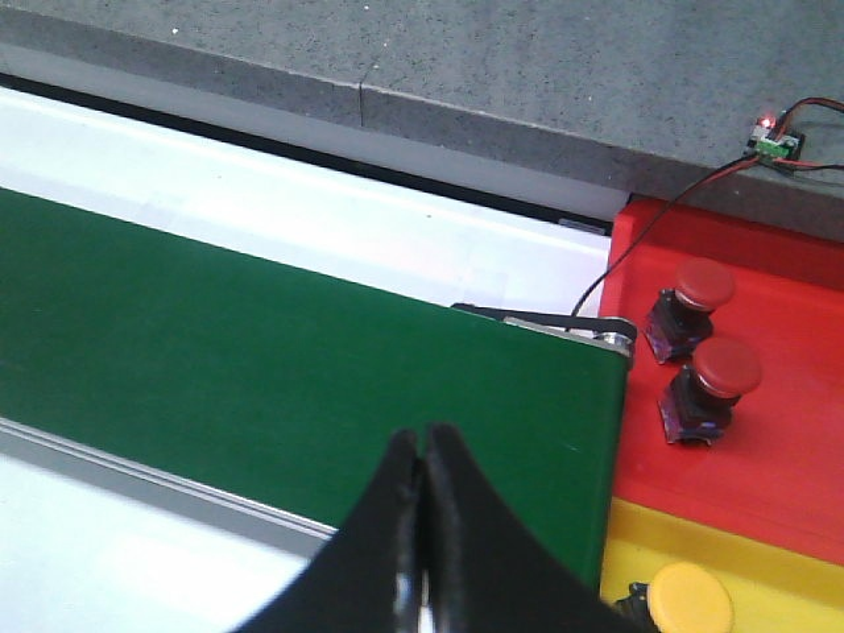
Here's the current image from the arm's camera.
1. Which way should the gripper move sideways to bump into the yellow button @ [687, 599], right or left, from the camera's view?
Right.
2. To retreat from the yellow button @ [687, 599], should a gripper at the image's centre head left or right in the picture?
Left.
